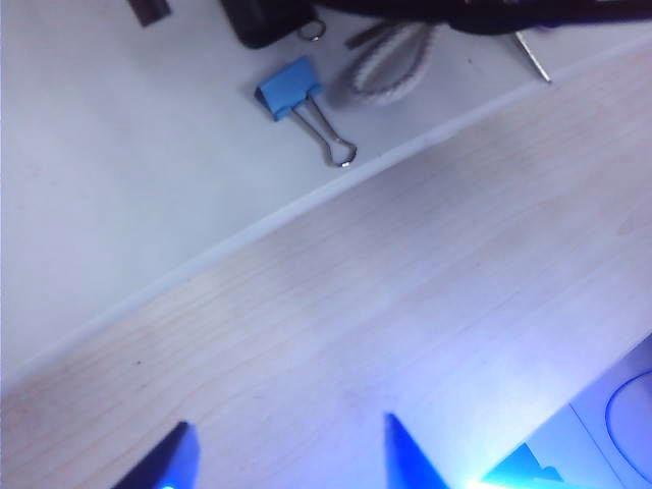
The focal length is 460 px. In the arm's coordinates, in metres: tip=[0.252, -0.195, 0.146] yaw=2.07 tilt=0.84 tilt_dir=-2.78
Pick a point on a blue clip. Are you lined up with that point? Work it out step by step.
Blue clip: at (289, 89)
Spot straight below the gripper: (269, 411)
Offset right in the image ≈ -0.003 m
Offset up in the image ≈ 0.130 m
Image right, in the arm's axes = (cos(yaw), sin(yaw)) = (cos(2.07), sin(2.07)) = (-0.479, 0.878)
Image up, in the arm's axes = (-sin(yaw), cos(yaw)) = (-0.878, -0.479)
Move = offset right × image right + offset up × image up = -0.003 × (-0.479, 0.878) + 0.130 × (-0.878, -0.479) = (-0.113, -0.065) m
Goal = tip + move = (0.252, -0.195) + (-0.113, -0.065) = (0.139, -0.260) m
Length of the move = √((-0.113)² + (-0.065)²) = 0.130 m
Lined up (within 0.02 m)? 0.130 ≥ 0.02, so no
